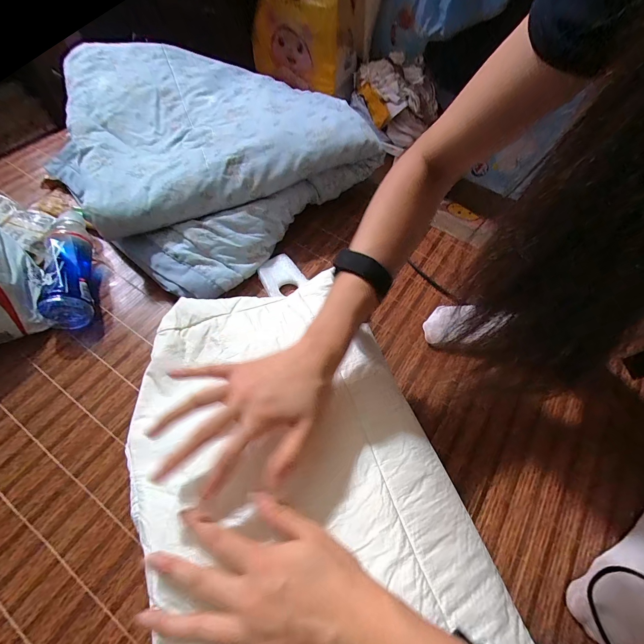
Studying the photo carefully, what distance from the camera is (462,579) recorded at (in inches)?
12.10

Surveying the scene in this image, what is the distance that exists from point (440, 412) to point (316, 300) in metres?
0.247

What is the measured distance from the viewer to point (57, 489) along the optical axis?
16.35 inches

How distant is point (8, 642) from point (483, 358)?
0.682m

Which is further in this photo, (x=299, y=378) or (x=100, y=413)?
(x=100, y=413)

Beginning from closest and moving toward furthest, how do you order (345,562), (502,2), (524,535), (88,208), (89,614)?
1. (345,562)
2. (89,614)
3. (524,535)
4. (88,208)
5. (502,2)

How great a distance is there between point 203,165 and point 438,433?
21.46 inches

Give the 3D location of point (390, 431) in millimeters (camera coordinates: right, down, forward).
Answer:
(80, 128, 387)

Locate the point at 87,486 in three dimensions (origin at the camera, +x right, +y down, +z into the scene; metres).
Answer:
(-0.297, 0.208, 0.419)

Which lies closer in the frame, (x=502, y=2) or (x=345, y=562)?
(x=345, y=562)

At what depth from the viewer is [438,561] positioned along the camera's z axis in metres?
0.310

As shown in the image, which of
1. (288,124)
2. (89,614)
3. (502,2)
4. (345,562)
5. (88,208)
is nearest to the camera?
(345,562)

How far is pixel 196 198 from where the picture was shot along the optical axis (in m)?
0.527

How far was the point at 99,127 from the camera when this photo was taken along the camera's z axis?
0.574 meters

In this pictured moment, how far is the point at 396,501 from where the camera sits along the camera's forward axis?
33.0 centimetres

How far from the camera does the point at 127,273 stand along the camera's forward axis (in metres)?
0.597

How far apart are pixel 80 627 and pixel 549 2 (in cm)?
69.2

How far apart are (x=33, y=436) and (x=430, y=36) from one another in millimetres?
1114

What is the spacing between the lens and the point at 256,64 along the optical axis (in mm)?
895

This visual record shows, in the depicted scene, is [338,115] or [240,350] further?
[338,115]

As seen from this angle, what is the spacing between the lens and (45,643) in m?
0.345

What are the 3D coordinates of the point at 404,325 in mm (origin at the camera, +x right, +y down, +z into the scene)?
(139, 5, 559)

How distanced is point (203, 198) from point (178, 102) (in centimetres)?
22.9
